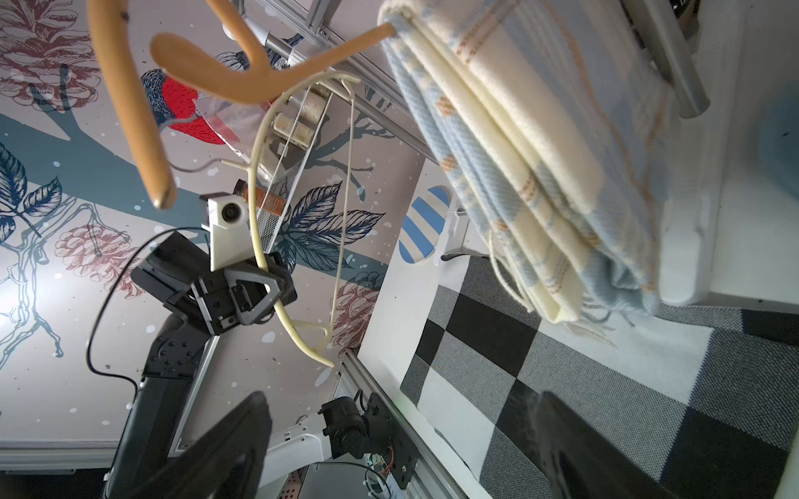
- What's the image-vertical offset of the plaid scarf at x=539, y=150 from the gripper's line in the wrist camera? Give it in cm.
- Up by 6.5 centimetres
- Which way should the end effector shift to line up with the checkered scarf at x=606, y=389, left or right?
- Right
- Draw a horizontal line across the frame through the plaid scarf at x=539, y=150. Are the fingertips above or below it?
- Below
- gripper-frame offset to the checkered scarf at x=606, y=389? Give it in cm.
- Right by 23.6 centimetres; down by 19.5 centimetres; forward by 16.0 centimetres
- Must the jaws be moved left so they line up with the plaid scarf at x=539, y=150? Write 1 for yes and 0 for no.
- 0
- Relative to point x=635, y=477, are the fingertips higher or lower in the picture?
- Higher
